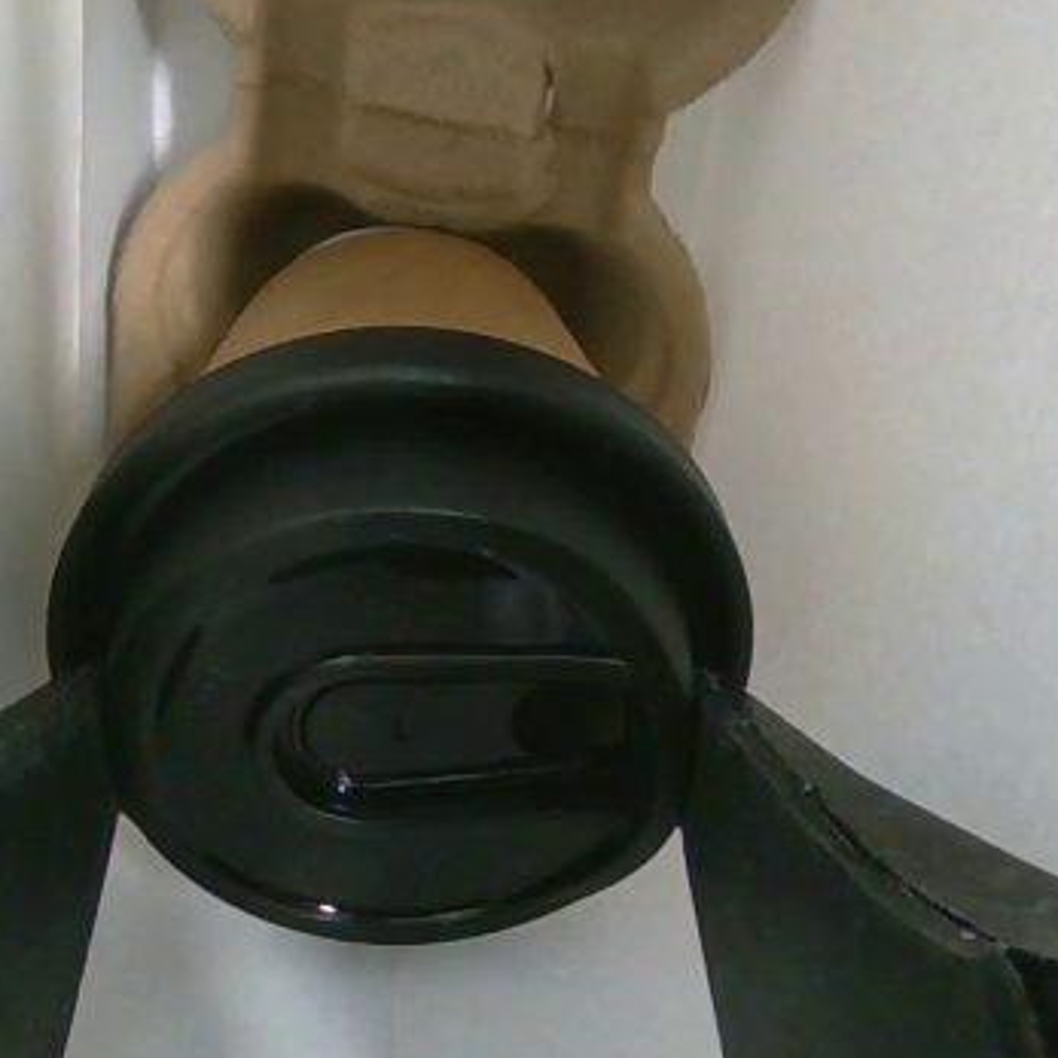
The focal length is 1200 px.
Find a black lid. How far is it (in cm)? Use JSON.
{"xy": [403, 586], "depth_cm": 12.8}
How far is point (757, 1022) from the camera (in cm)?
11.1
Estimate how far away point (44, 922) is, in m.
0.120
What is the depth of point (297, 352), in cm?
13.1
